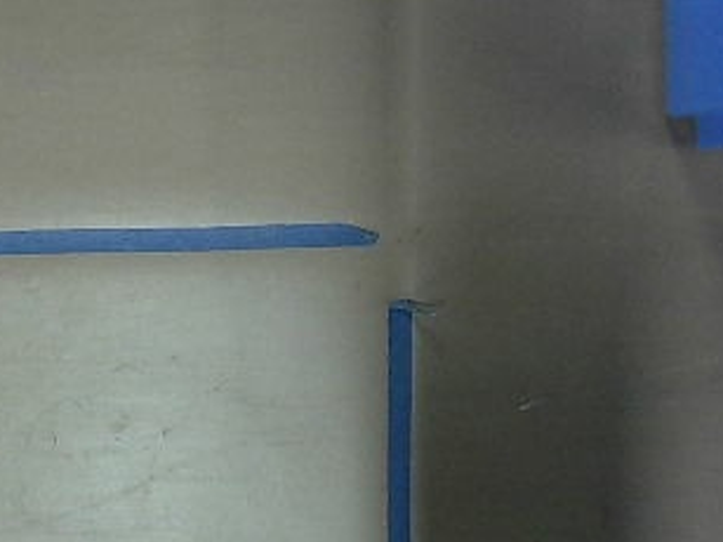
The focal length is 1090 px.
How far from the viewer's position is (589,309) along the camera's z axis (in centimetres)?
46.1

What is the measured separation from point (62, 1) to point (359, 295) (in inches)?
6.77

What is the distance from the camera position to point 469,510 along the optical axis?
0.47 meters

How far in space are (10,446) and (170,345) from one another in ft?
0.28

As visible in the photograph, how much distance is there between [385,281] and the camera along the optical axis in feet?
1.51

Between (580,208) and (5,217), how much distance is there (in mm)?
240

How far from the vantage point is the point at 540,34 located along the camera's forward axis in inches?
17.83

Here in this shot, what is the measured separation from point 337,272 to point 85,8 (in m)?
0.15

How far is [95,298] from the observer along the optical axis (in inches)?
18.10

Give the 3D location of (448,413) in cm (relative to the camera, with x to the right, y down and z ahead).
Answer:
(3.7, 6.1, 46.4)

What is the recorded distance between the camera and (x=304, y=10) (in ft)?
1.48

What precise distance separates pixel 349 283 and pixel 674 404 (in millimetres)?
144

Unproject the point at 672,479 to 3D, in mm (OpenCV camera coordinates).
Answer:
(131, 88, 468)

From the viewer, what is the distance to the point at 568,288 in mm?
461

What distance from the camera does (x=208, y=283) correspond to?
0.46 m

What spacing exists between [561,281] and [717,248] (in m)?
0.06

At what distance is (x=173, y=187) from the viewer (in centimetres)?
45.7

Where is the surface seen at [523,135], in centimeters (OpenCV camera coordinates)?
(6.5, -5.4, 45.6)
